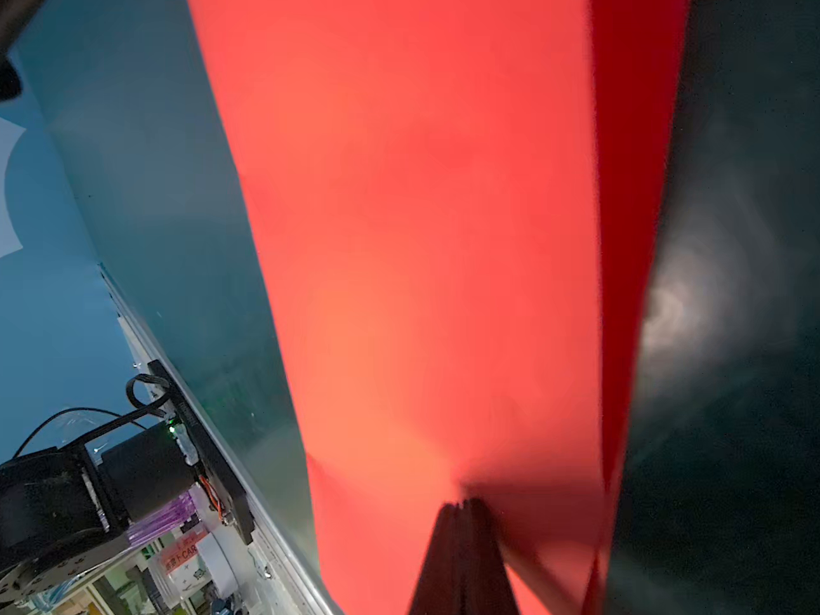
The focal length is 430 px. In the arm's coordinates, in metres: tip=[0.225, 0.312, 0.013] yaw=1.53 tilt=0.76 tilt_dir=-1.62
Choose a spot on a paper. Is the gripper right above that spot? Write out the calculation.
Paper: at (420, 228)
Where the gripper would land: (465, 510)
Gap right in the image ~ -0.006 m
Gap up in the image ~ 0.064 m
Image right, in the arm's axes = (cos(yaw), sin(yaw)) = (cos(1.53), sin(1.53)) = (0.041, 0.999)
Image up, in the arm's axes = (-sin(yaw), cos(yaw)) = (-0.999, 0.041)
Move = gap right * image right + gap up * image up = -0.006 * (0.041, 0.999) + 0.064 * (-0.999, 0.041) = (-0.064, -0.003) m
Goal = tip + move = (0.225, 0.312) + (-0.064, -0.003) = (0.161, 0.309) m
Length of the move = sqrt((-0.064)**2 + (-0.003)**2) = 0.064 m
Lined up (within 0.02 m)? 0.064 >= 0.02, so no
